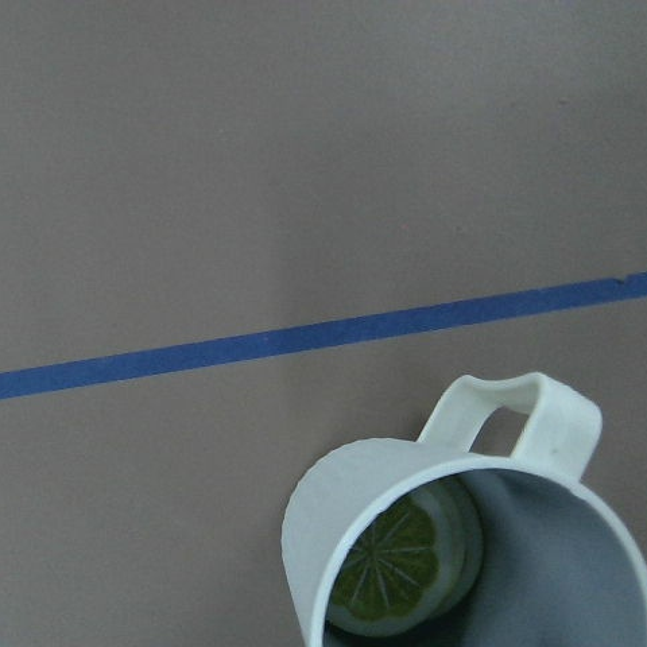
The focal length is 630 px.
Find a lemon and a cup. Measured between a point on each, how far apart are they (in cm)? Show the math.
Lemon: pixel (411, 566), depth ≈ 22.0 cm
Cup: pixel (525, 605), depth ≈ 20.0 cm
Difference across the image ≈ 3.1 cm
Depth difference = 22.0 - 20.0 = 2.0 cm
Distance = √(difference across the image² + depth difference²) = √(3.1² + 2.0²) = 3.7 cm
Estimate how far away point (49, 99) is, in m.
0.250
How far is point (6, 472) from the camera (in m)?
0.238
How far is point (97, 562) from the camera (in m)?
0.236
